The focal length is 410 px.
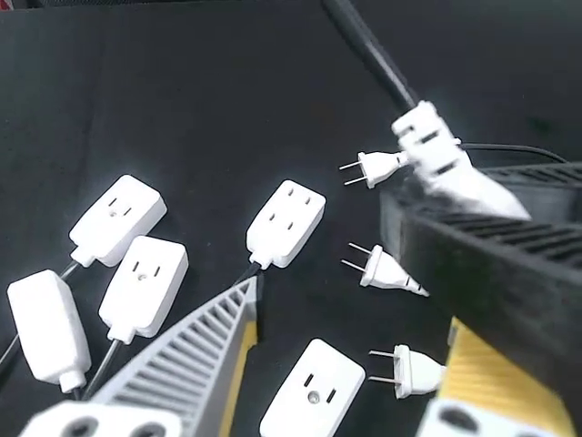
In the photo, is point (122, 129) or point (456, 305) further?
point (122, 129)

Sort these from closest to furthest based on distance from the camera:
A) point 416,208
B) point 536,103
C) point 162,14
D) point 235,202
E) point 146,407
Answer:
point 146,407
point 416,208
point 235,202
point 536,103
point 162,14

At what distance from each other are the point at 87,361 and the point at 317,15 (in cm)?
36.9

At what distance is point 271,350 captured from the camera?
223 millimetres

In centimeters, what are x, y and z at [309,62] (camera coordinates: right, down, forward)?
(2.5, -13.6, 37.4)

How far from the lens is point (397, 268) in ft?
0.822

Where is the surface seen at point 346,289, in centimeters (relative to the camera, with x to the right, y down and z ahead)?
(3.9, 4.5, 24.7)

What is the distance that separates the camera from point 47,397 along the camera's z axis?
20.3cm

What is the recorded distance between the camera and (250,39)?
1.272ft

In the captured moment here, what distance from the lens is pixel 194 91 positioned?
34.1 centimetres

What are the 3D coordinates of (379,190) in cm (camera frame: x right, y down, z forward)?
(6.9, -1.6, 29.2)

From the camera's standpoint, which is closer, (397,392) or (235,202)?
(397,392)

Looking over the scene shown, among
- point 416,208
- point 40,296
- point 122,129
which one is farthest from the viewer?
point 122,129

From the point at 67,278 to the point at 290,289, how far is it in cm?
12.7

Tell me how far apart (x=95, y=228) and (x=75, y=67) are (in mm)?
183

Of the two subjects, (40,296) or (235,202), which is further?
(235,202)

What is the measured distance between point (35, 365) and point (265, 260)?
0.122m

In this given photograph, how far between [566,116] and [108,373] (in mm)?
394

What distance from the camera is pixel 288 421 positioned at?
0.188m

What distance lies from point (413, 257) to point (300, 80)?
285 millimetres

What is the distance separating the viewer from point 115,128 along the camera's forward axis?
1.021 feet

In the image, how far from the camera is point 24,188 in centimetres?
27.5

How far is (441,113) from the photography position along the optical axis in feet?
1.130
